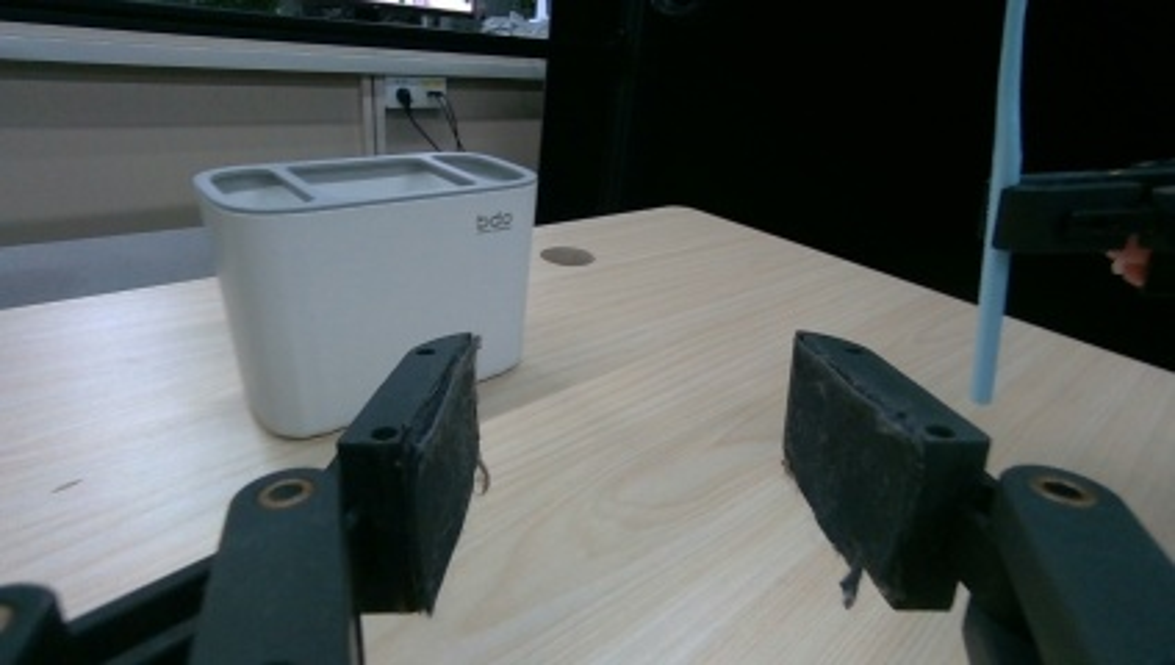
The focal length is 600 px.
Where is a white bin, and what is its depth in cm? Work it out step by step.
Position in the image: (372, 245)
Endpoints: (226, 304), (524, 283)
Size in the image = √((524 - 226)² + (304 - 283)²) = 299 px
True size ≈ 13.9 cm
Distance = focal length × true size / size in the image = 600 × 13.9 / 299 = 27.9 cm
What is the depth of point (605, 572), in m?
0.23
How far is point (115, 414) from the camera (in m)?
0.29
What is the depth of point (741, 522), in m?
0.26
